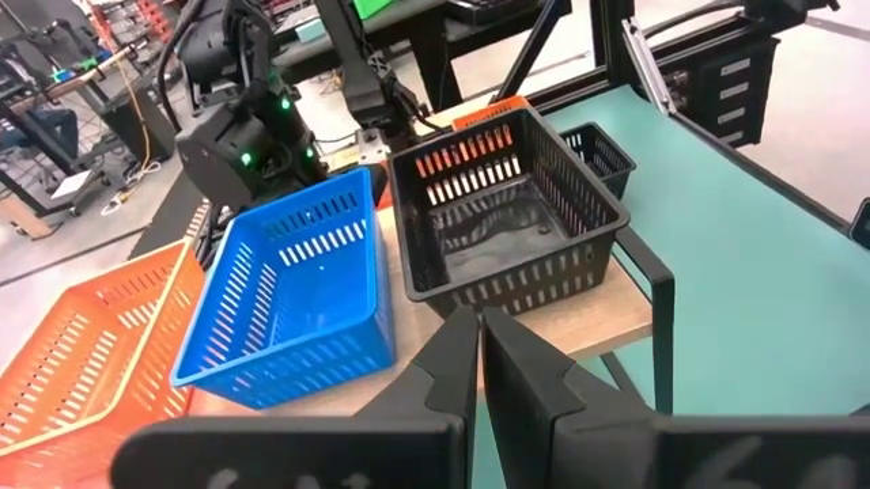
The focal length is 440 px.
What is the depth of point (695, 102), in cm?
71.1
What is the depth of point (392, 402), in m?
0.062
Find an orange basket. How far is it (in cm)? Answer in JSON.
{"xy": [86, 389], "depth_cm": 31.7}
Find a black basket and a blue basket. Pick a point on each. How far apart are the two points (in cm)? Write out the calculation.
Black basket: pixel (511, 218), depth ~ 31.5 cm
Blue basket: pixel (288, 351), depth ~ 21.9 cm
Gap across the image ~ 14.6 cm
Depth gap = 31.5 - 21.9 = 9.6 cm
Straight-line distance = sqrt(gap across the image**2 + depth gap**2) = sqrt(14.6**2 + 9.6**2) = 17.5 cm
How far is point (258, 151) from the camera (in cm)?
39.5
